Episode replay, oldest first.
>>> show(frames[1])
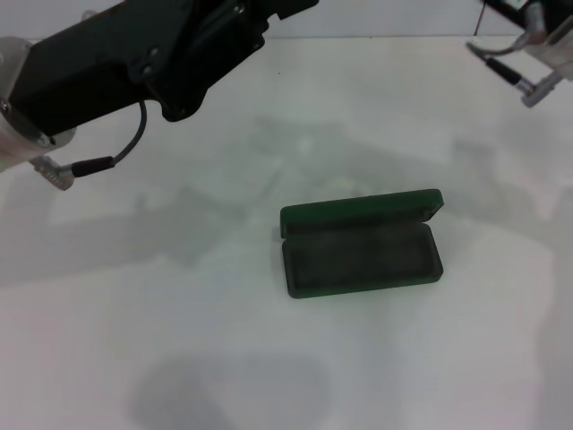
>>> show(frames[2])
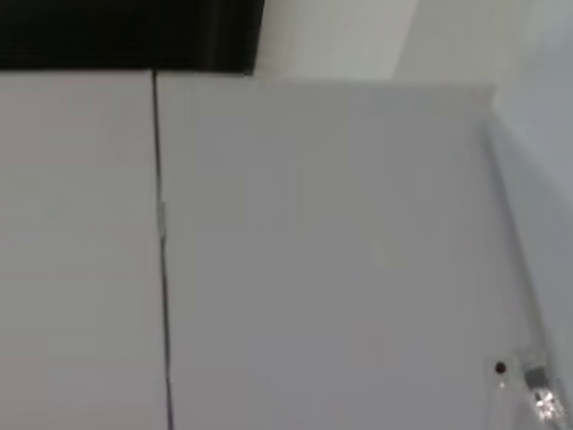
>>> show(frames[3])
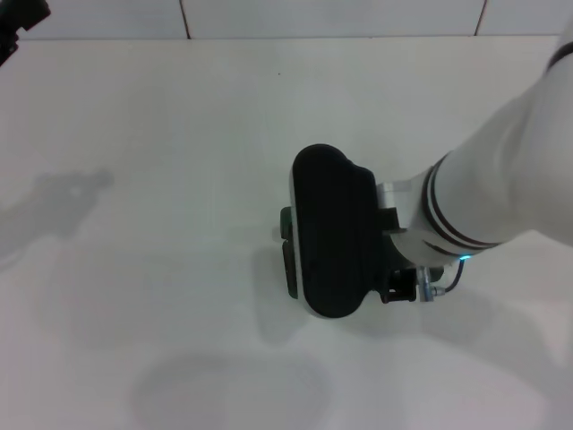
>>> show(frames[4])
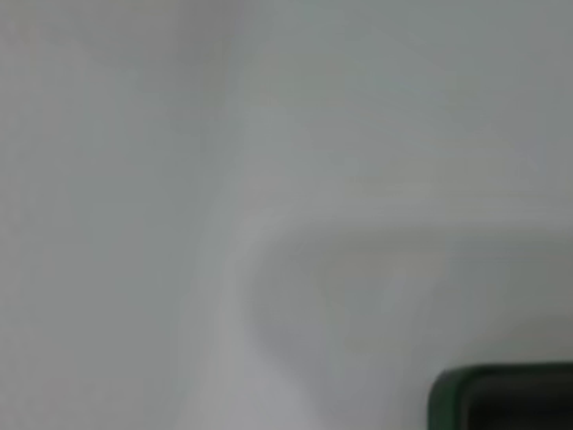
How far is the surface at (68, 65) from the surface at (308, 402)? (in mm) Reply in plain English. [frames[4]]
About 96 millimeters, straight-line.

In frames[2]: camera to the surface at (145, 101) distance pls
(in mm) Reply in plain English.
Approximately 937 millimeters.

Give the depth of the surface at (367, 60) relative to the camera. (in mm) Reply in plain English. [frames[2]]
About 1579 millimeters.

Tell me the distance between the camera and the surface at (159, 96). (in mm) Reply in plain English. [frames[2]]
943 millimeters, roughly.

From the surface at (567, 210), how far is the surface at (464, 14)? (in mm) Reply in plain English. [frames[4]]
The distance is about 60 millimeters.

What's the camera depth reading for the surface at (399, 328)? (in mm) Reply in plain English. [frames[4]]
Around 234 millimeters.

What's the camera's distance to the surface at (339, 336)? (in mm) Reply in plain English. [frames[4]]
About 229 millimeters from the camera.

